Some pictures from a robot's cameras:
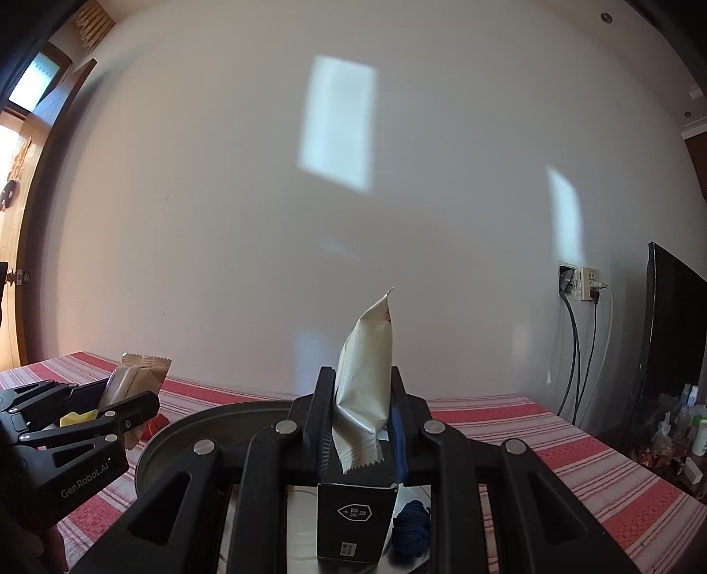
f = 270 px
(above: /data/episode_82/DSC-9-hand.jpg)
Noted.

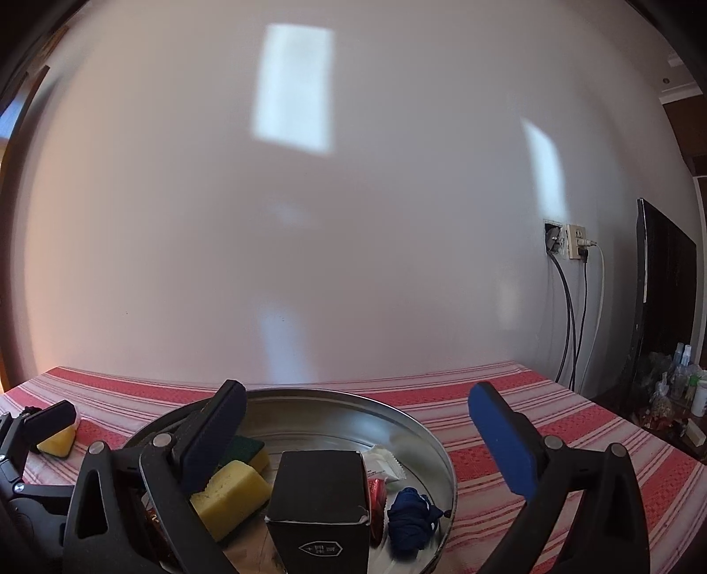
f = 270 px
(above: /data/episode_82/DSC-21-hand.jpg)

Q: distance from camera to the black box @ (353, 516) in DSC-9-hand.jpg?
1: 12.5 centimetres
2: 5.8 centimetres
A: 1: 12.5 centimetres
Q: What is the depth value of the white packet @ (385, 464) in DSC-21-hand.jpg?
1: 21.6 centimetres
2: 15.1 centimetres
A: 1: 21.6 centimetres
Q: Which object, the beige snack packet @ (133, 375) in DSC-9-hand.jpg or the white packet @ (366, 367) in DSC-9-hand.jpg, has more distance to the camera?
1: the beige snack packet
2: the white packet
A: 1: the beige snack packet
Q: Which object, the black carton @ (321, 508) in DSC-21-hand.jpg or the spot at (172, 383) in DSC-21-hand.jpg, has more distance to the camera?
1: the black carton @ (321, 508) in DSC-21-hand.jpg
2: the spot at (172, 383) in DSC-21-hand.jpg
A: 2: the spot at (172, 383) in DSC-21-hand.jpg
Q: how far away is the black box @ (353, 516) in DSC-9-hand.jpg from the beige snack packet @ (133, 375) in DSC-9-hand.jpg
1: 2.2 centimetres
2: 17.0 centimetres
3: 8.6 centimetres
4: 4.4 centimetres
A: 2: 17.0 centimetres
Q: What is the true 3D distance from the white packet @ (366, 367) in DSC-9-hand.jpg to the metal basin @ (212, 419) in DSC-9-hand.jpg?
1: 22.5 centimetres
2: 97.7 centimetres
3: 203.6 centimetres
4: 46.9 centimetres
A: 1: 22.5 centimetres
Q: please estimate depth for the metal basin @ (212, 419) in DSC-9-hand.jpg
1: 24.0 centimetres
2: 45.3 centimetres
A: 1: 24.0 centimetres
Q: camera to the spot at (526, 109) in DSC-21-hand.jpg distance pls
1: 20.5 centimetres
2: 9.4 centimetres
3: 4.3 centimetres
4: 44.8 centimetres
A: 4: 44.8 centimetres
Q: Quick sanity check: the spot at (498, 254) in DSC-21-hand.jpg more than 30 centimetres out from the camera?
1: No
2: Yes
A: 2: Yes
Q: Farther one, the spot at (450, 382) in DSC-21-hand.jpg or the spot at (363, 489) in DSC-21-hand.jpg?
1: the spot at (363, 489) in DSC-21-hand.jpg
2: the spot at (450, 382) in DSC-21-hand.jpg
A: 2: the spot at (450, 382) in DSC-21-hand.jpg
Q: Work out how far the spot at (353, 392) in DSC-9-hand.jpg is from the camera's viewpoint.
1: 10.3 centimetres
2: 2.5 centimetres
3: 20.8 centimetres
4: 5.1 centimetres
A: 1: 10.3 centimetres
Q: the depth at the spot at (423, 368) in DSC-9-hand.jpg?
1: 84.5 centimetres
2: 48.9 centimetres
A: 2: 48.9 centimetres
